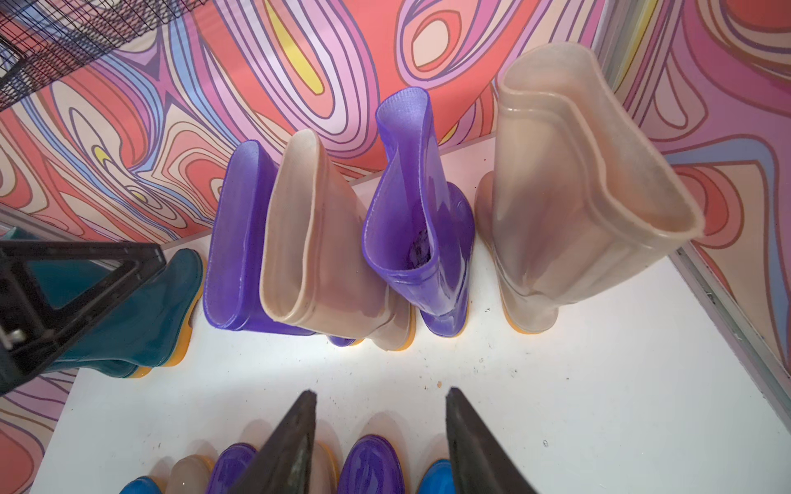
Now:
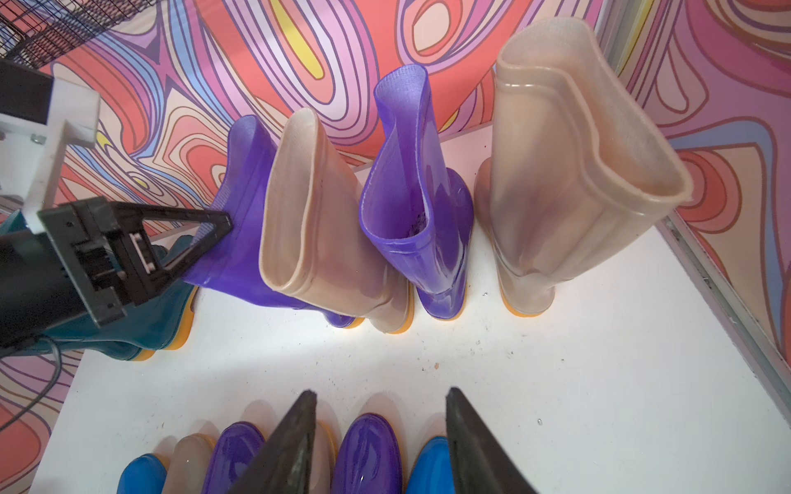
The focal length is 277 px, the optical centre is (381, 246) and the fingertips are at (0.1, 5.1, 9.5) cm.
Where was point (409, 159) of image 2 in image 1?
[412, 183]
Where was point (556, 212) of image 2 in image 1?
[561, 236]
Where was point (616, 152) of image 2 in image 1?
[623, 182]
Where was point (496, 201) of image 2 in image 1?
[498, 220]
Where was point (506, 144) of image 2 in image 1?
[508, 167]
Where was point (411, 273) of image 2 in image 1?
[415, 299]
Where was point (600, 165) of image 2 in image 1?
[607, 197]
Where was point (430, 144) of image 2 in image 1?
[431, 160]
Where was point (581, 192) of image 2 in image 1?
[587, 219]
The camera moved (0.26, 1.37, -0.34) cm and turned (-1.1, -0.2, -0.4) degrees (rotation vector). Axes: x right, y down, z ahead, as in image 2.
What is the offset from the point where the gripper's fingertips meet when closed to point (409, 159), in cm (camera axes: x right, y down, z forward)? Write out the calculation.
Match in image 1: (412, 183)
Lens distortion: small, but non-square pixels can throw off triangulation
Depth ≈ 21.8 cm
Right of the camera ≈ 2.2 cm
Down from the camera ≈ -6.4 cm
From the fingertips = (right, down, depth) − fingertips = (2.2, -6.4, 21.8) − (0.1, 5.1, 9.5) = (2.1, -11.5, 12.3) cm
Is that point where the fingertips would close? no
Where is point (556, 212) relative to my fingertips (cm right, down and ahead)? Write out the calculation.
Match in image 1: (561, 236)
Lens distortion: small, but non-square pixels can throw off triangulation
Depth ≈ 20.1 cm
Right of the camera = (x − centre x) × depth / focal length = (556 − 381) × 20.1 / 277 = 12.7 cm
Down from the camera = (y − centre y) × depth / focal length = (212 − 246) × 20.1 / 277 = -2.5 cm
From the fingertips = (right, down, depth) − fingertips = (12.7, -2.5, 20.1) − (0.1, 5.1, 9.5) = (12.6, -7.6, 10.6) cm
Is that point where the fingertips would close? no
